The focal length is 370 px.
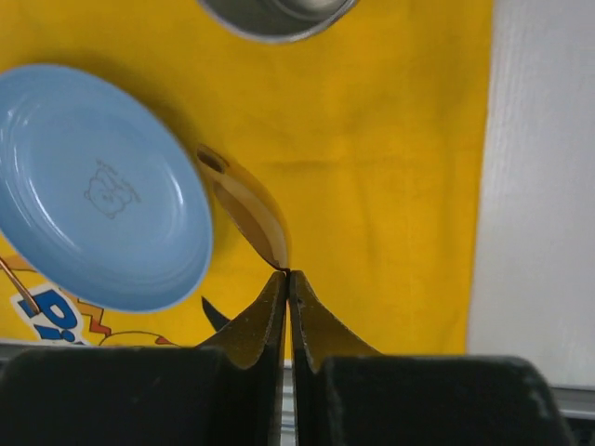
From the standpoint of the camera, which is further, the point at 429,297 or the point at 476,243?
the point at 429,297

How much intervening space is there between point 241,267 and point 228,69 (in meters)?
0.150

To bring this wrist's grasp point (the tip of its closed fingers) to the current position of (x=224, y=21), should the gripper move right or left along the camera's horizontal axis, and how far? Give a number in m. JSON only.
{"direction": "left", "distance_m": 0.024}

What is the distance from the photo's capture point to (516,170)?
21.8cm

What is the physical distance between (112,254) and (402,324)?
25.5 centimetres

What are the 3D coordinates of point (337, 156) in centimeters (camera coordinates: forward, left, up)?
(23.7, -2.6, 4.5)

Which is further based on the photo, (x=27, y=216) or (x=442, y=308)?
(x=27, y=216)

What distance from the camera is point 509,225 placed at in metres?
0.236

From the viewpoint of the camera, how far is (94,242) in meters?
0.317

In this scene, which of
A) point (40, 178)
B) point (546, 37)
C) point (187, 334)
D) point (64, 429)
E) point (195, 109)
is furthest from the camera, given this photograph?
point (187, 334)

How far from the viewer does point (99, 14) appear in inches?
8.87

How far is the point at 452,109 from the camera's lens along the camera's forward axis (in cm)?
20.8

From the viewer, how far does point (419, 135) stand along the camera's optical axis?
219mm

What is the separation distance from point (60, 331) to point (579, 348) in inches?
19.38

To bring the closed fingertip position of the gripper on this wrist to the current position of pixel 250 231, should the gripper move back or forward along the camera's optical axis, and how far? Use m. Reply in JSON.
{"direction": "back", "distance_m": 0.018}

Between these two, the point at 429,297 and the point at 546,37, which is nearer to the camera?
the point at 546,37

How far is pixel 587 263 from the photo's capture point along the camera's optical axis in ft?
0.778

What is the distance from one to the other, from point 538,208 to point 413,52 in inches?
4.92

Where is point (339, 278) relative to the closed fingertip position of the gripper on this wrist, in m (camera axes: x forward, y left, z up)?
(0.134, -0.037, -0.020)

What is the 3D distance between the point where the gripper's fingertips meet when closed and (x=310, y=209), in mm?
116

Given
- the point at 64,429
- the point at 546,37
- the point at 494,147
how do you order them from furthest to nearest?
the point at 494,147 > the point at 546,37 > the point at 64,429

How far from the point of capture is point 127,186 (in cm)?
28.1

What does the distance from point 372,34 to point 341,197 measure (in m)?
0.100

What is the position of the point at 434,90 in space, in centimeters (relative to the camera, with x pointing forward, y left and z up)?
(20.6, -7.8, 7.7)

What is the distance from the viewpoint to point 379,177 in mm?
238

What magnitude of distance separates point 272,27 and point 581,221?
0.217 meters

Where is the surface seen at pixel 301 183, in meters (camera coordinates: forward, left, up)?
(0.251, -0.003, 0.029)
